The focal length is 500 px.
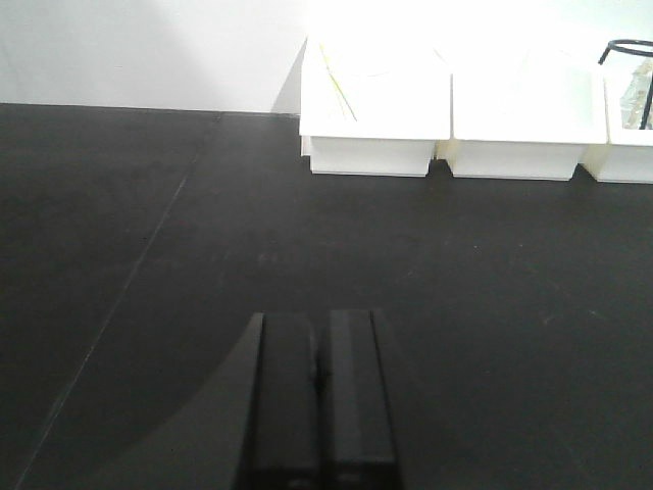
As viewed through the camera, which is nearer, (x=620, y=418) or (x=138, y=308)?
(x=620, y=418)

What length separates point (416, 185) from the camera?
0.541 metres

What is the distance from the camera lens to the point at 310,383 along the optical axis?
0.294 feet

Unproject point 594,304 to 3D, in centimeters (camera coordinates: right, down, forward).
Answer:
(20.8, 6.1, 38.3)

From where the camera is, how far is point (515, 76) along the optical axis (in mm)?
695

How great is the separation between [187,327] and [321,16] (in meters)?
0.491

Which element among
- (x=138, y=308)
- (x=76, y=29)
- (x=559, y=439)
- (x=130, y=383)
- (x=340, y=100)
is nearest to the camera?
(x=559, y=439)

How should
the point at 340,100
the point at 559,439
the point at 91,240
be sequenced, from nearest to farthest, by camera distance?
1. the point at 559,439
2. the point at 91,240
3. the point at 340,100

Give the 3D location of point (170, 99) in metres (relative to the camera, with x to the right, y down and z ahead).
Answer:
(-0.215, -0.182, 0.744)

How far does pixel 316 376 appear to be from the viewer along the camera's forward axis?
0.091 m

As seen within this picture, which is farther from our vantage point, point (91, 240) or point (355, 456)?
point (91, 240)

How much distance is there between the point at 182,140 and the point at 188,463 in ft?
1.997

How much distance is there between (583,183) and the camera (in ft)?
1.838

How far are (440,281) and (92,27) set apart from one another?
0.591 m

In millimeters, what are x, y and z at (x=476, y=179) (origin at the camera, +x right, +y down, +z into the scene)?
(176, -49, 558)

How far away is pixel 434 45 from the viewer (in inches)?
27.00

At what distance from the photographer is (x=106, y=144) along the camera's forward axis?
619 mm

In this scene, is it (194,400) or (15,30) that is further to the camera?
(15,30)

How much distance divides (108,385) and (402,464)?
0.911 feet

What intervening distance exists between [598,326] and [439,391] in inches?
5.60

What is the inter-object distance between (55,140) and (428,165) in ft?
1.474

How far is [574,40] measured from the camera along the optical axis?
2.249 ft

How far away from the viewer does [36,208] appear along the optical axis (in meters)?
0.480
